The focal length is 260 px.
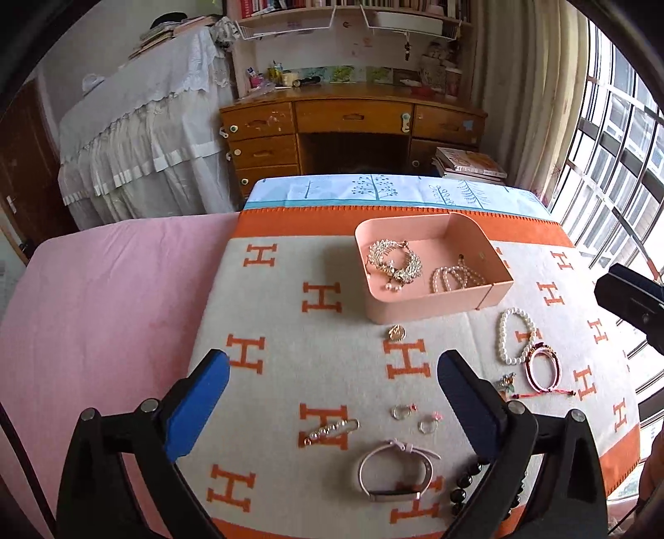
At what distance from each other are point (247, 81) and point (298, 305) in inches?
53.22

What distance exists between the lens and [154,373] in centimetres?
36.4

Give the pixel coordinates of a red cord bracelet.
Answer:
[542, 368]

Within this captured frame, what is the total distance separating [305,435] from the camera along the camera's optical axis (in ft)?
0.666

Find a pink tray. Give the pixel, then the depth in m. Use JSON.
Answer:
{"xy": [436, 309], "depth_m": 0.260}

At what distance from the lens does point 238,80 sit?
3.115 feet

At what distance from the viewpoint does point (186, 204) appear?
1.152m

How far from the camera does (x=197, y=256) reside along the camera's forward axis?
0.537 metres

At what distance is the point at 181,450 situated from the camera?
59mm

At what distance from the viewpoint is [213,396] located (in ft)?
0.292

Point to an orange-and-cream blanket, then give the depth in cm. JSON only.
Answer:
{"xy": [290, 331], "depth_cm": 27.4}

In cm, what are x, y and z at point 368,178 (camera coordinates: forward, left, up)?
(47.6, -7.6, 20.6)

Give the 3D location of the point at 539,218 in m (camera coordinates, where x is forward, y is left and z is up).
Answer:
(0.392, -0.443, 0.133)

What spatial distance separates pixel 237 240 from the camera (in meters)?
0.372

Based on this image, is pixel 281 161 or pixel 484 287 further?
pixel 281 161

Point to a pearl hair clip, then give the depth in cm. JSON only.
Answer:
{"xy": [332, 431], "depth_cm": 20.4}

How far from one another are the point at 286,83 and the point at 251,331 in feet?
4.425

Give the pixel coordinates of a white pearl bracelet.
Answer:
(512, 336)

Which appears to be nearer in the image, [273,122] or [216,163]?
[273,122]

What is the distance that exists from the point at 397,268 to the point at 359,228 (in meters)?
0.070

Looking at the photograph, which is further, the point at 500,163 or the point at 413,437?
the point at 500,163

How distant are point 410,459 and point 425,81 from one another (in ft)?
5.072

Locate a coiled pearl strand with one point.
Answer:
(459,275)
